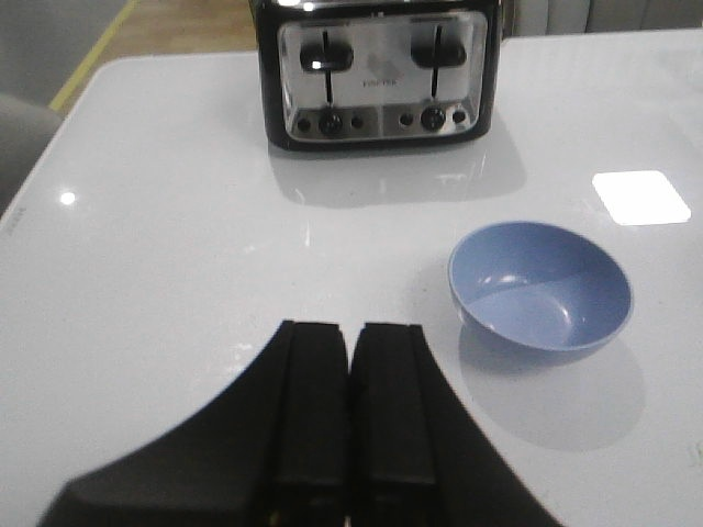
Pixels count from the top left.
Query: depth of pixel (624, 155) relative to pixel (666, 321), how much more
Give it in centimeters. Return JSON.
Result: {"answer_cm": 17.1}
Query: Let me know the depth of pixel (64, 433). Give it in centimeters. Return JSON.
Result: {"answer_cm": 39.2}
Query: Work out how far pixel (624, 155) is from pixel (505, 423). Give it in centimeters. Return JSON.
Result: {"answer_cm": 38.1}
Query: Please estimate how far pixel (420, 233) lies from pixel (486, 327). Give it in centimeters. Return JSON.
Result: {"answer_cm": 17.0}
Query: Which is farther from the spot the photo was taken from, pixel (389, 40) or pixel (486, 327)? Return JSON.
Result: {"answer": "pixel (389, 40)"}
